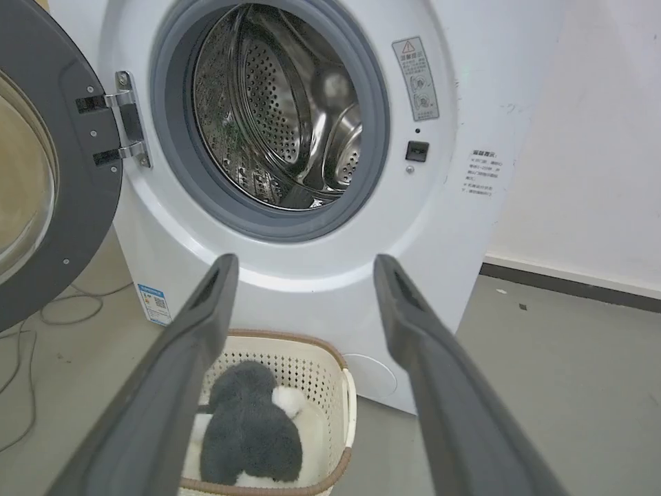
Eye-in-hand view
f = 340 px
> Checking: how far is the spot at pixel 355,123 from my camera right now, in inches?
~29.4 inches
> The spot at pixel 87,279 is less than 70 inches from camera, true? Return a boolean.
True
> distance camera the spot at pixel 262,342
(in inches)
~22.8 inches
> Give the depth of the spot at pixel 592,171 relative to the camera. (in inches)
~30.7 inches
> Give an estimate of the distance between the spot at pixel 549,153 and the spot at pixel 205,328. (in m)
~0.909 metres
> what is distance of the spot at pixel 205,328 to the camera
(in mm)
~81 millimetres
